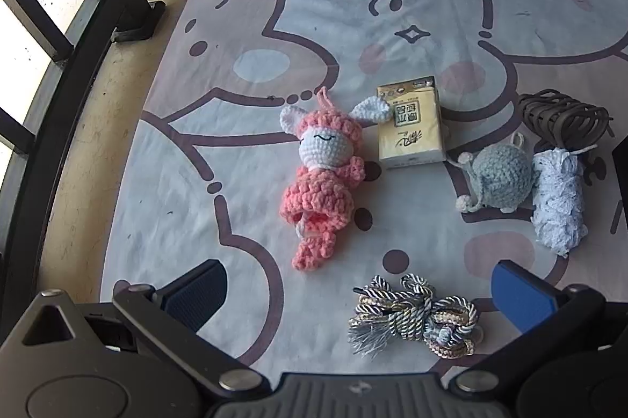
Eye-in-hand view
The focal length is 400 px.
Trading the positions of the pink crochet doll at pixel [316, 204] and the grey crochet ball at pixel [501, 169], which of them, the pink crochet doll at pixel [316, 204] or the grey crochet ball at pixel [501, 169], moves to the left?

the grey crochet ball

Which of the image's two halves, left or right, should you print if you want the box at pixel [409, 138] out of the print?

left

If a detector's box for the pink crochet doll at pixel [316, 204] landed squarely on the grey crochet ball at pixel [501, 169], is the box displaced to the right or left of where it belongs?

right

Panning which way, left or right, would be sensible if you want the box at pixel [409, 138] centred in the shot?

right

